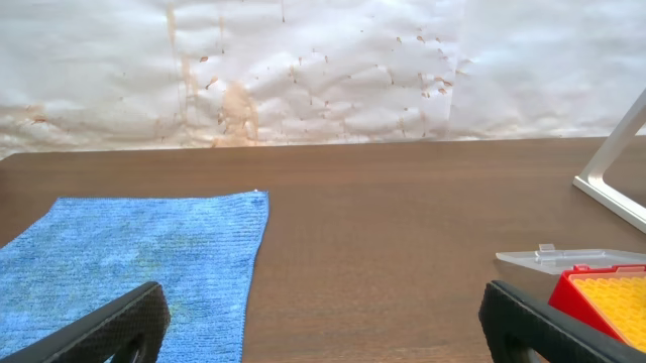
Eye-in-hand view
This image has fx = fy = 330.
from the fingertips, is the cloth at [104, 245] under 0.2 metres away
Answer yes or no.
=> No.
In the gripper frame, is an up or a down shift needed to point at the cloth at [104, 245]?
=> Down.
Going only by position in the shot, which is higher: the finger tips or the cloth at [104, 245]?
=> The cloth at [104, 245].
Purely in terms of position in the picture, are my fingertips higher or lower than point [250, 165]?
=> Lower.
